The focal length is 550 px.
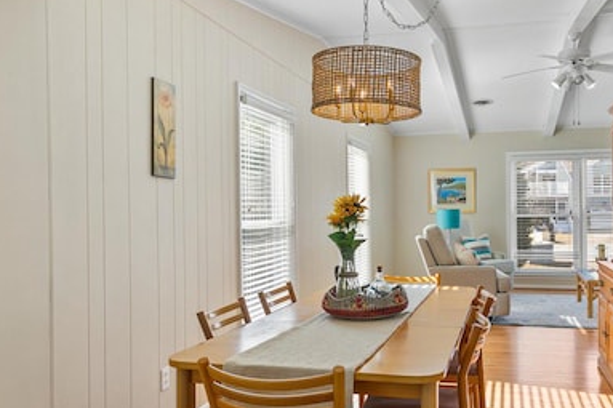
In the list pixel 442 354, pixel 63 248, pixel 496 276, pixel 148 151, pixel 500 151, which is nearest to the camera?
pixel 442 354

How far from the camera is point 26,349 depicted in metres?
2.22

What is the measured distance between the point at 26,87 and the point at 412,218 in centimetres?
716

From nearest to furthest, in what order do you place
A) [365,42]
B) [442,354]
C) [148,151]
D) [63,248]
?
[442,354] → [63,248] → [148,151] → [365,42]

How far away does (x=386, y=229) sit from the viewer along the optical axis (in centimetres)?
841

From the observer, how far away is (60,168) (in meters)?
2.40

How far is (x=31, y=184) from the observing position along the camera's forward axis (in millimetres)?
2253

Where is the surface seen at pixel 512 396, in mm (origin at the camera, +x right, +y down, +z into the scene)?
(1358, 1262, 3438)

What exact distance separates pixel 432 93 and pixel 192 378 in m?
5.29

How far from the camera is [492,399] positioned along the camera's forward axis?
339 centimetres

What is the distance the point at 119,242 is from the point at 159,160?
0.51 metres

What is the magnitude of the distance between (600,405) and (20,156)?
3405mm

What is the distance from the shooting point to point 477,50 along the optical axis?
4829 mm

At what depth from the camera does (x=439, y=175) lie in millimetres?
8699

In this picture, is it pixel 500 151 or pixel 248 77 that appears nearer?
pixel 248 77

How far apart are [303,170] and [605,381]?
288 centimetres

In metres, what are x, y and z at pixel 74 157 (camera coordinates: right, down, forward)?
(-0.99, -0.20, 2.48)

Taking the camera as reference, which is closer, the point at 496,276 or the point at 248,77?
the point at 248,77

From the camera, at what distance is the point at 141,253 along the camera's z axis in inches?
114

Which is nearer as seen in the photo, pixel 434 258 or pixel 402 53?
pixel 402 53

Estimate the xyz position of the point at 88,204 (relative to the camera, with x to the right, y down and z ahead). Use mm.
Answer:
(-957, 3, 2554)

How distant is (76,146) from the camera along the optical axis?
98.0 inches

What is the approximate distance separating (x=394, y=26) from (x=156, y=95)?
213 cm
